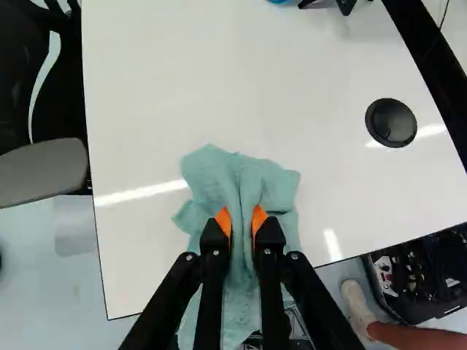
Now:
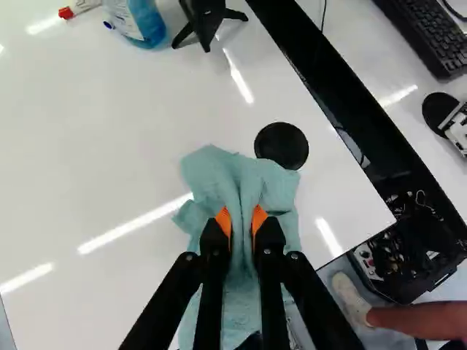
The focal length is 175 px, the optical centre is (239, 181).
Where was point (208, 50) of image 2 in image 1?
[347, 14]
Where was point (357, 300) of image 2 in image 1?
[363, 310]
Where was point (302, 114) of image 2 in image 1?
[414, 97]
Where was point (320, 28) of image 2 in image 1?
[439, 26]
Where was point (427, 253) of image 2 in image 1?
[447, 280]
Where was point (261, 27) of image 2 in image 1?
[383, 7]
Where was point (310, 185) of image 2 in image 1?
[412, 164]
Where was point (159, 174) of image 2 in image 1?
[271, 120]
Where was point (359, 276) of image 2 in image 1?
[371, 288]
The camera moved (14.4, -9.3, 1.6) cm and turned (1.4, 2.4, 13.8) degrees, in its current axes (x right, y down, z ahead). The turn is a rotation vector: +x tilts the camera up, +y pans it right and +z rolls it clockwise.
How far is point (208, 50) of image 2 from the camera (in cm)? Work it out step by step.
In image 1: (347, 14)
Lens distortion: too large to triangulate
Estimated depth ≈ 27.4 cm
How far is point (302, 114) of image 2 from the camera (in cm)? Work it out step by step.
In image 1: (414, 97)
Lens distortion: too large to triangulate
Estimated depth ≈ 29.9 cm
